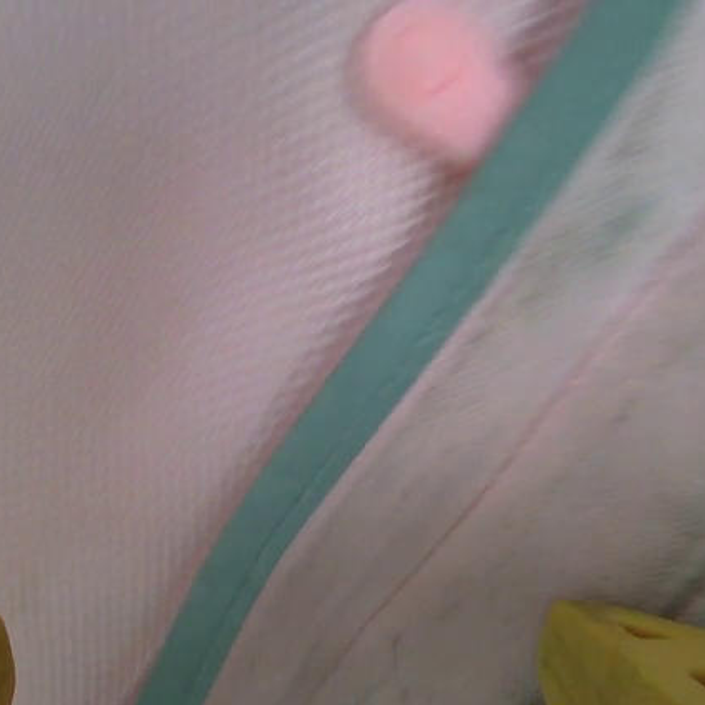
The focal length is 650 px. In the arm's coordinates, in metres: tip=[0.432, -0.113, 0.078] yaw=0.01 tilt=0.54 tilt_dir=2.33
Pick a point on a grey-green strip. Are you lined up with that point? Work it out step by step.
Grey-green strip: at (405, 350)
Where the gripper would land: (292, 609)
Gap right in the picture ≈ 0.017 m
Gap up in the picture ≈ 0.041 m
Picture right, in the arm's axes = (cos(yaw), sin(yaw)) = (cos(0.01), sin(0.01)) = (1.000, 0.010)
Picture up, in the arm's axes = (-sin(yaw), cos(yaw)) = (-0.010, 1.000)
Move = gap right × picture right + gap up × picture up = 0.017 × (1.000, 0.010) + 0.041 × (-0.010, 1.000) = (0.017, 0.041) m
New position = tip + move = (0.432, -0.113) + (0.017, 0.041) = (0.449, -0.072) m
Distance to move = √(0.017² + 0.041²) = 0.044 m
Lined up (within 0.02 m)? 0.044 ≥ 0.02, so no
